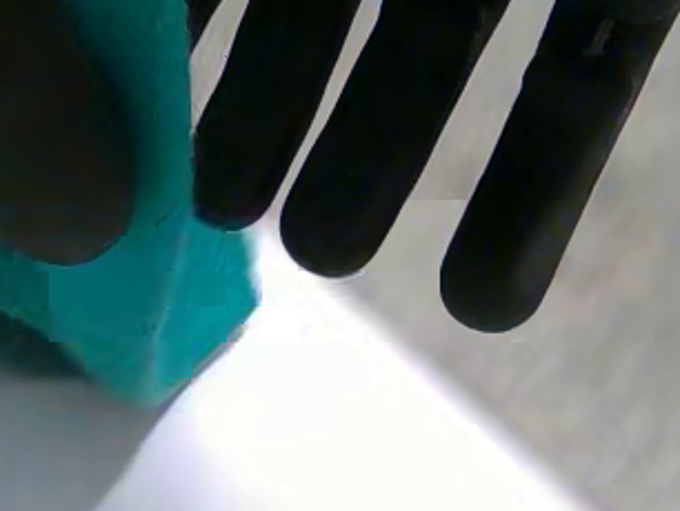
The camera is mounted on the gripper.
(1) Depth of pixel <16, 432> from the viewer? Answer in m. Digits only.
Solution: 0.227
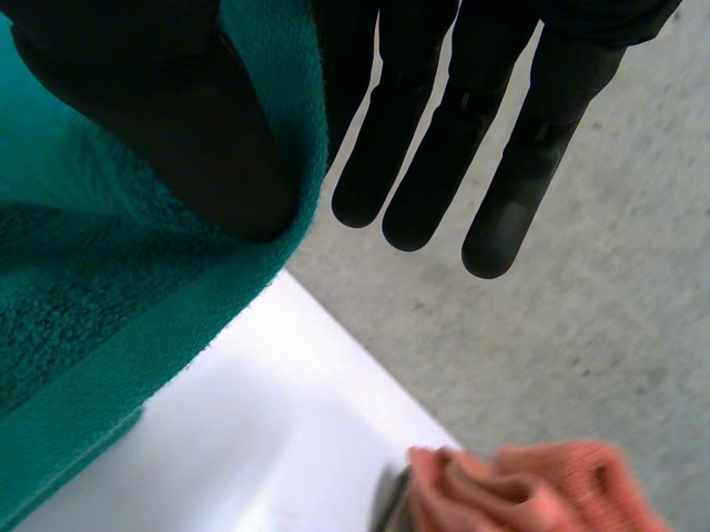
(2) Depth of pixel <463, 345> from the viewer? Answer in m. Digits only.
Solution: 0.641
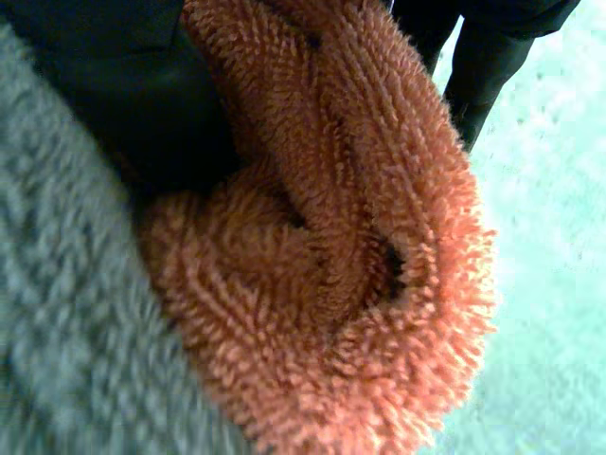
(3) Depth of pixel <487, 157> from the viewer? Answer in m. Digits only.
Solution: 0.531
